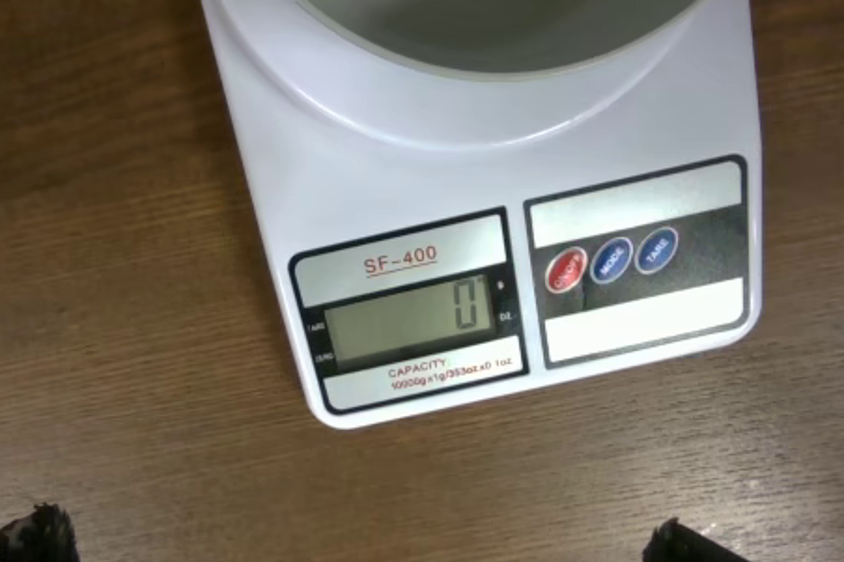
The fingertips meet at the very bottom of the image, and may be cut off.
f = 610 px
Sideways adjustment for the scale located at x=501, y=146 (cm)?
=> right by 3.8
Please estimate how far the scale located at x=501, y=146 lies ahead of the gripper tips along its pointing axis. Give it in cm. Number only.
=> 11.2
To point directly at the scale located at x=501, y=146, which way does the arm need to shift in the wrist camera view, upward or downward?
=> up
